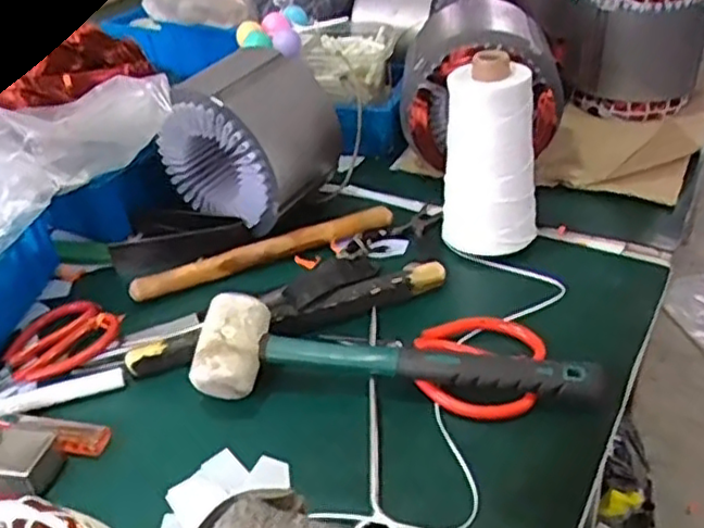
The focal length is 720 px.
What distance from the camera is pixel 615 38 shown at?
0.739 m

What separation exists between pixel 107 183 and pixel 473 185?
0.338 metres

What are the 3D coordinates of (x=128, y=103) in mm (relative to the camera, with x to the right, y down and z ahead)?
(-189, -135, 611)

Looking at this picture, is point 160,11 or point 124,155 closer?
point 124,155

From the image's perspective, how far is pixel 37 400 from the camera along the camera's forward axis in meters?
0.541

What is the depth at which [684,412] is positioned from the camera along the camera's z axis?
1.385m

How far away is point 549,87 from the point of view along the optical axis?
25.44 inches

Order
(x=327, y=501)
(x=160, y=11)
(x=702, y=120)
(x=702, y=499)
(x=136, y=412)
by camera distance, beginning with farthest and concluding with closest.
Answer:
(x=702, y=499)
(x=160, y=11)
(x=702, y=120)
(x=136, y=412)
(x=327, y=501)

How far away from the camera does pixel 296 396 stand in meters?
0.527

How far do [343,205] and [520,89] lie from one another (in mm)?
233

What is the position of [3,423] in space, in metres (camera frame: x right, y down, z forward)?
(-0.250, 0.114, 0.520)

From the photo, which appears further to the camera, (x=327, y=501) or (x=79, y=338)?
(x=79, y=338)

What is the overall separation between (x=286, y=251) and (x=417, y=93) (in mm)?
188

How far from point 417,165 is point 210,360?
0.347 metres

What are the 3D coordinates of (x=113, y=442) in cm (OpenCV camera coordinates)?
(-17.0, 12.7, 51.4)

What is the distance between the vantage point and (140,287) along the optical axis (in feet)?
2.070

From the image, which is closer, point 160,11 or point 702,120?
point 702,120

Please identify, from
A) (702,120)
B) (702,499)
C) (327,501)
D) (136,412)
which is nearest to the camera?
(327,501)

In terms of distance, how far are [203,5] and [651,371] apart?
1119mm

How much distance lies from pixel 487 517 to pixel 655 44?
512 mm

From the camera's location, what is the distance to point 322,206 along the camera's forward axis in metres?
0.746

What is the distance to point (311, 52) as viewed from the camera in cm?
75.8

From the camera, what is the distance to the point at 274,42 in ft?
2.366
